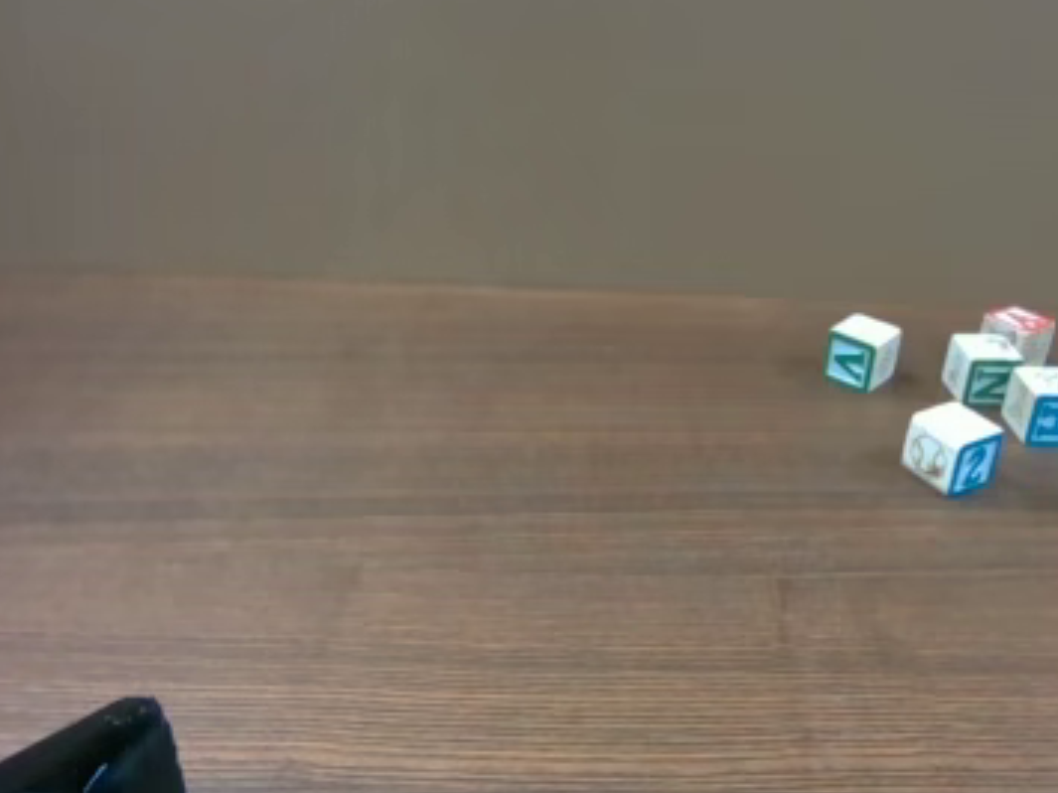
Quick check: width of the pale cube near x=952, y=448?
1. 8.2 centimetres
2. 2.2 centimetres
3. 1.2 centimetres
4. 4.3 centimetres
4
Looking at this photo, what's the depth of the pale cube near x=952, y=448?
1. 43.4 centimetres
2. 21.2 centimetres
1
